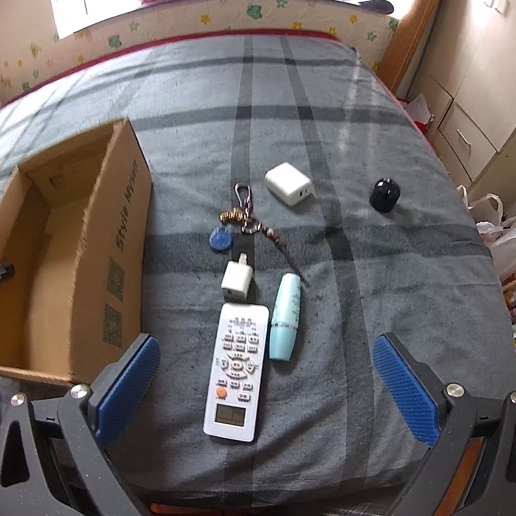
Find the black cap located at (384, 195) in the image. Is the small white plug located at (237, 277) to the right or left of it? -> left
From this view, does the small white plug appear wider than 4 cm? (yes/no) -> No.
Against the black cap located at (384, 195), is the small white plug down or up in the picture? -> down
